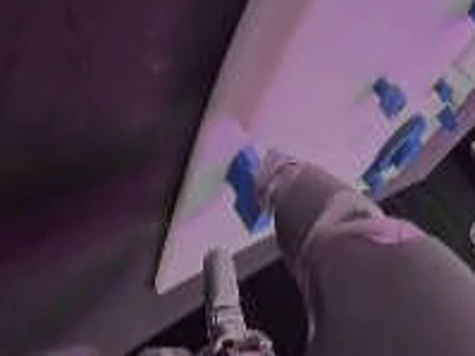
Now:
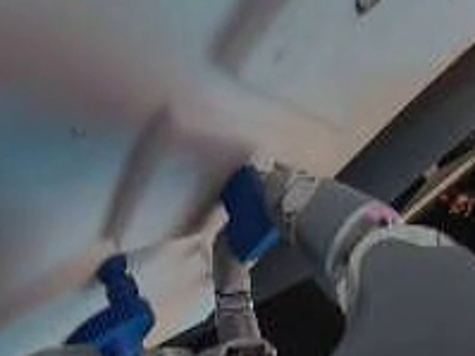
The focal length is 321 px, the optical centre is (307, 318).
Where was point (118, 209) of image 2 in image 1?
[466, 49]
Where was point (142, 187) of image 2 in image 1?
out of view
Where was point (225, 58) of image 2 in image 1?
out of view
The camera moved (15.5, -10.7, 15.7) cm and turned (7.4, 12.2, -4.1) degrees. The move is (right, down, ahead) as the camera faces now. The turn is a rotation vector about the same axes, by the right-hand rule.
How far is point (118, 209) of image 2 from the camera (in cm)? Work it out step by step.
Same point in image 1: (466, 49)
Lens distortion: too large to triangulate
Depth ≈ 9.5 cm
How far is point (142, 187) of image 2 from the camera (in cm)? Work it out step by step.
Same point in image 1: out of view, so can't triangulate
Depth ≈ 9.1 cm
